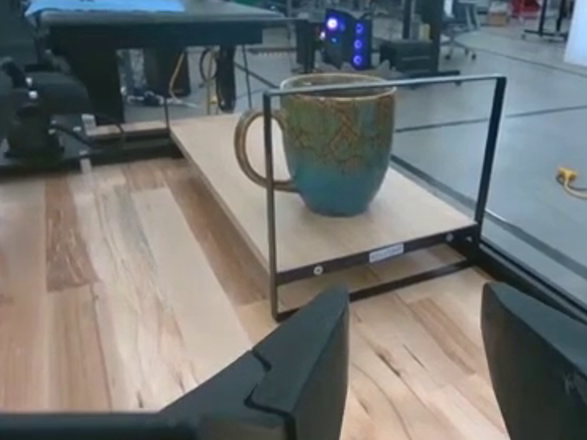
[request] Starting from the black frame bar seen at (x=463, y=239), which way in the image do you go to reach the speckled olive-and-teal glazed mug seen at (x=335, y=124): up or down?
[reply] up
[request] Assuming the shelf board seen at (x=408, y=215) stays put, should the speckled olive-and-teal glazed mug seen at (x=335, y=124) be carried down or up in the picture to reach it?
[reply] down
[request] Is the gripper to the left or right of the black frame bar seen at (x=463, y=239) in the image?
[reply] left
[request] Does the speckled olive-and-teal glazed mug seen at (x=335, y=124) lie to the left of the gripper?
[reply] yes
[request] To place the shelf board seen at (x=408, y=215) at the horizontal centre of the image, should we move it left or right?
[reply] left
